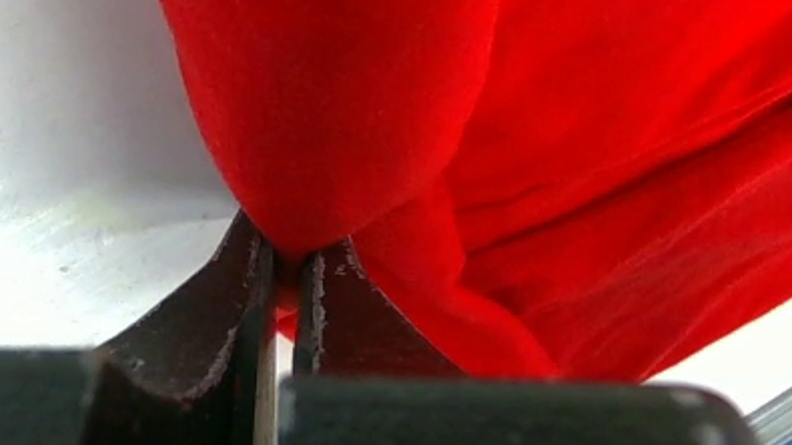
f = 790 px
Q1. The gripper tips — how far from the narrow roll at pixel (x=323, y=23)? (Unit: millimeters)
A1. ~53 millimeters

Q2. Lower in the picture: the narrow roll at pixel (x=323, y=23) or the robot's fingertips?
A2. the robot's fingertips

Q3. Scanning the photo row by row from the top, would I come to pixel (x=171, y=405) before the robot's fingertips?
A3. no

